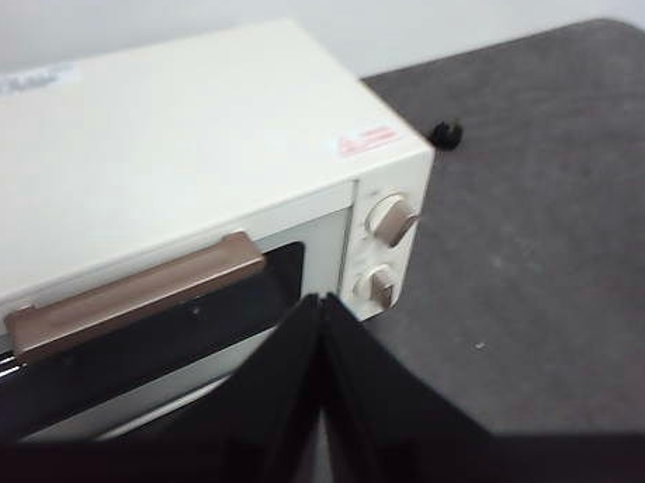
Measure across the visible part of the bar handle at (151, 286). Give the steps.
Physical span: about 13.1 cm
Opposite edges: (11, 341), (254, 247)
Span in the image = sqrt((254 - 11)^2 + (341 - 247)^2) = 261 px
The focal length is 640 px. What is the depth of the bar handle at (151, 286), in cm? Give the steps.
Depth = focal length * physical span / span in the image = 640 * 13.1 / 261 = 32.1 cm
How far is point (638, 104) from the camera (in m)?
0.861
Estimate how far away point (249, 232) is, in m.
0.381
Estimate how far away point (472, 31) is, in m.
0.931
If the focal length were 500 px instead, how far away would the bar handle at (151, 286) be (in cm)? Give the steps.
Depth = focal length * physical span / span in the image = 500 * 13.1 / 261 = 25.1 cm
